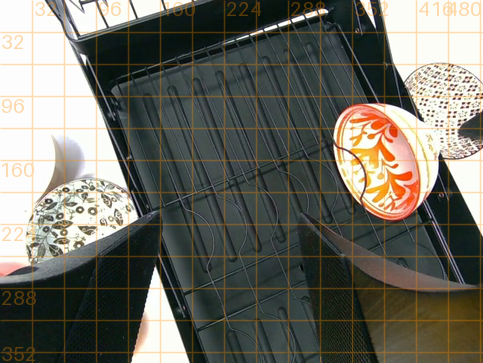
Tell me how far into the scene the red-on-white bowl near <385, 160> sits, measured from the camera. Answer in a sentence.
The range from the camera to the red-on-white bowl near <385, 160> is 313 millimeters.
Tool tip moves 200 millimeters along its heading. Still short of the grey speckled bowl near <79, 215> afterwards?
no
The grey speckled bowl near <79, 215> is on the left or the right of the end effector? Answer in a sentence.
Compared with the jaws, the grey speckled bowl near <79, 215> is off to the left.
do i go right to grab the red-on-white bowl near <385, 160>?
yes
